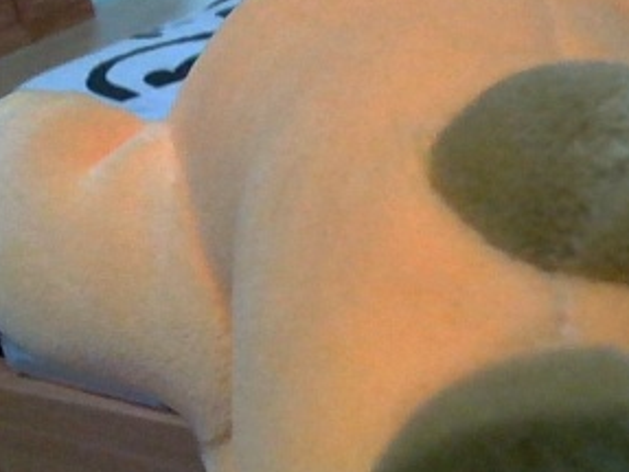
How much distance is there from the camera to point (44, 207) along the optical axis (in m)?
0.131

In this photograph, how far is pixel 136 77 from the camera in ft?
1.675

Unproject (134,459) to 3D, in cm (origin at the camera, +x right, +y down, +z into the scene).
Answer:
(-9.5, 11.9, 47.8)

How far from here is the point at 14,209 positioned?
0.132 m

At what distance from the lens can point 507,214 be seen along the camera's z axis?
0.060 metres

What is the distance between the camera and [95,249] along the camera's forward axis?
124mm

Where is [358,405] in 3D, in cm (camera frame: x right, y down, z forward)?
(0.3, 1.2, 6.2)

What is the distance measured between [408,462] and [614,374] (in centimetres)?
1.5

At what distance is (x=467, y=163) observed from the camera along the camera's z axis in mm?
64

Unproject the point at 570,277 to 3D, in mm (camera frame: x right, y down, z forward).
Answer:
(18, 3, 59)

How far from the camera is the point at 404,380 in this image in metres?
0.061

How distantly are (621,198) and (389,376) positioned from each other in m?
0.020

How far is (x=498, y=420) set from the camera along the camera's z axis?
2.22 inches

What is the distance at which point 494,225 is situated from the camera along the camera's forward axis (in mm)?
61
